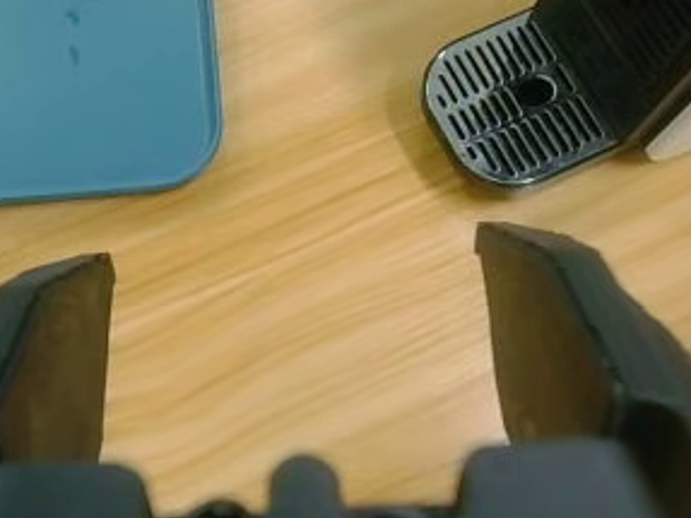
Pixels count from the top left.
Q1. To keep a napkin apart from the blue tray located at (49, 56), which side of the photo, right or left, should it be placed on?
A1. right

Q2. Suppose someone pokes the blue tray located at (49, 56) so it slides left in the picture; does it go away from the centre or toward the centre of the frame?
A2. away from the centre

